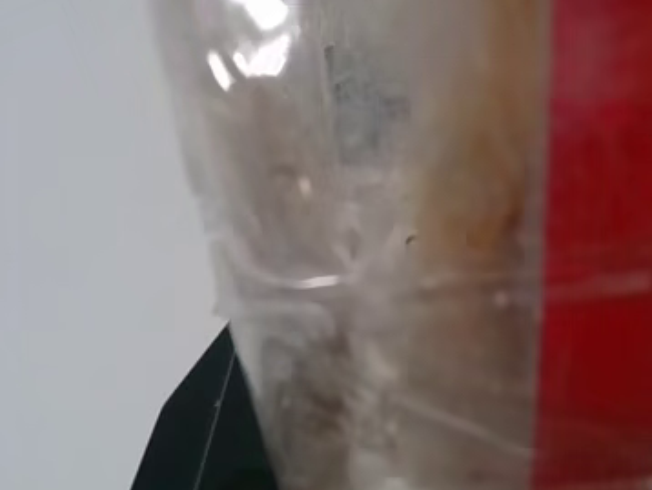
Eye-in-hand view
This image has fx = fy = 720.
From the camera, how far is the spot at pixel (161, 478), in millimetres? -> 67 millimetres, roughly.
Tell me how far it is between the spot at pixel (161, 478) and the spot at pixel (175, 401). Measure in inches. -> Around 0.3 inches, point to point.
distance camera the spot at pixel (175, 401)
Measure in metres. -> That's 0.072 metres.
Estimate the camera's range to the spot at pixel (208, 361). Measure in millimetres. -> 73 millimetres from the camera.
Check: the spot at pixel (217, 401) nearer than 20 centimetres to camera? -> yep
